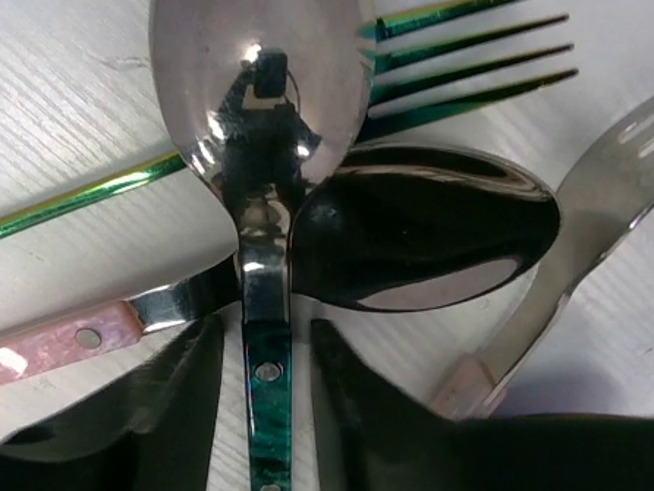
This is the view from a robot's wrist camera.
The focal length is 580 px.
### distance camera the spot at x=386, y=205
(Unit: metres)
0.118

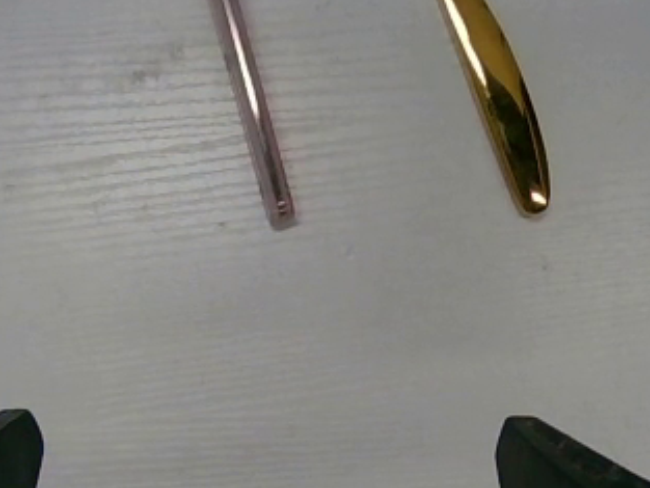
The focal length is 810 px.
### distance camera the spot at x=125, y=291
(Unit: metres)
0.278

